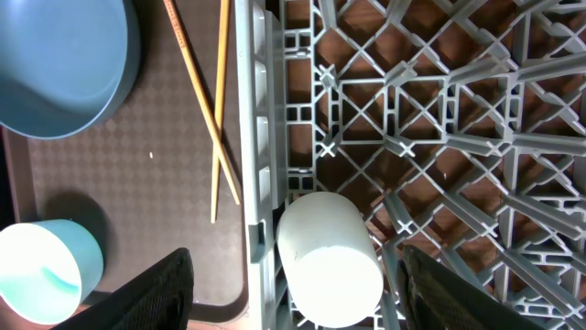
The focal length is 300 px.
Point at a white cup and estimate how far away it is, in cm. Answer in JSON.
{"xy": [326, 250], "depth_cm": 17.9}
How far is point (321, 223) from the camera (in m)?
0.204
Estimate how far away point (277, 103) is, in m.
0.261
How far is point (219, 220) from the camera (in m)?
0.326
